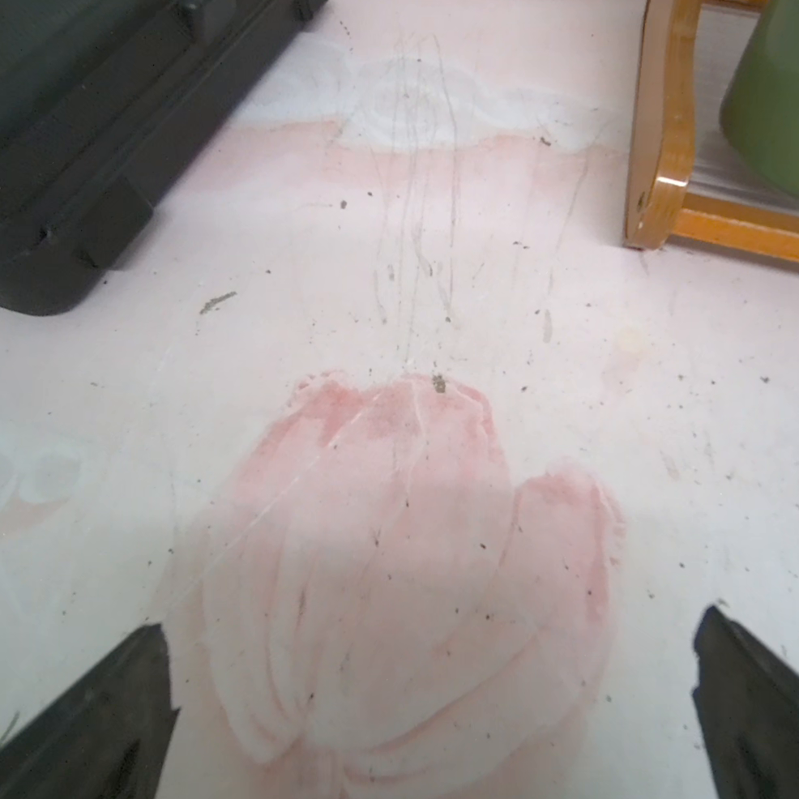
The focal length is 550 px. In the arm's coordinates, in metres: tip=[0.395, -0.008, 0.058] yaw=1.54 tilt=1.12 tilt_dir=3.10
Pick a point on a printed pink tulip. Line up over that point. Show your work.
Printed pink tulip: at (402, 547)
Going straight down, the gripper lands at: (431, 693)
Error right in the picture ≈ -0.008 m
Error up in the picture ≈ 0.033 m
Picture right, in the arm's axes = (cos(yaw), sin(yaw)) = (cos(1.54), sin(1.54)) = (0.031, 1.000)
Picture up, in the arm's axes = (-sin(yaw), cos(yaw)) = (-1.000, 0.031)
Move = error right × picture right + error up × picture up = -0.008 × (0.031, 1.000) + 0.033 × (-1.000, 0.031) = (-0.033, -0.007) m
Target = tip + move = (0.395, -0.008) + (-0.033, -0.007) = (0.362, -0.015) m
Length of the move = √((-0.033)² + (-0.007)²) = 0.034 m
Lined up before moving (within 0.02 m)? 0.034 ≥ 0.02, so no
